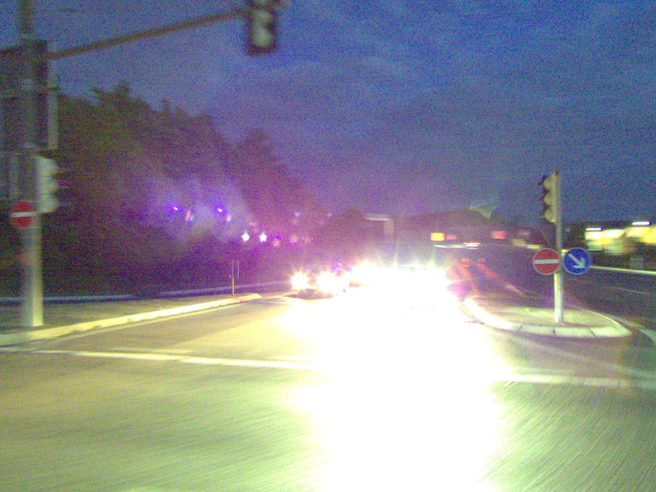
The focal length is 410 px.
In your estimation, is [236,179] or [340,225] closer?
[236,179]

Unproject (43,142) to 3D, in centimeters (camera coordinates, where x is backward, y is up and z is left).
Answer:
(-886, 218, 622)

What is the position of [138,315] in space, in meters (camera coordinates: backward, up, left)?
(-10.52, -1.74, 4.91)

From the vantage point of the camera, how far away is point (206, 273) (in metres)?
30.6

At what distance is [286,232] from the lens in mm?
44854

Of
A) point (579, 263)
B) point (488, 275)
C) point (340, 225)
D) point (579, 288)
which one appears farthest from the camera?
point (340, 225)

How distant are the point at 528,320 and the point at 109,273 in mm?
22674

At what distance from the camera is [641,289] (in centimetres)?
1823

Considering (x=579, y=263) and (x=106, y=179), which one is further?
(x=106, y=179)

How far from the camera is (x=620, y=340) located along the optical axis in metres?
8.39

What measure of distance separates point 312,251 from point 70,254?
31.8m

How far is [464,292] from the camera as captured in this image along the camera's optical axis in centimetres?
2001

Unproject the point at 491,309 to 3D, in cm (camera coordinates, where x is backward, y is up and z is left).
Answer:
(-1223, -179, -474)

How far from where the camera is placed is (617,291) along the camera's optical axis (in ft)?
59.4

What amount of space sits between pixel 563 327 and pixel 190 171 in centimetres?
2873

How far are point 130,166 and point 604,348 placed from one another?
1061 inches

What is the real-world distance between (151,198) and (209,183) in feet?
24.0

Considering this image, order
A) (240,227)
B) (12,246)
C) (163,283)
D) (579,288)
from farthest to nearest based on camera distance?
(240,227) → (163,283) → (12,246) → (579,288)

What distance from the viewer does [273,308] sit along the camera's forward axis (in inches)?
528

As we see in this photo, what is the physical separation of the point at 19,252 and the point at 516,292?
82.8 ft

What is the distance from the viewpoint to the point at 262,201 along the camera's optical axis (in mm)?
40965

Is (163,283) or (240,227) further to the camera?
(240,227)

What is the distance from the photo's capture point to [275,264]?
40.2 meters
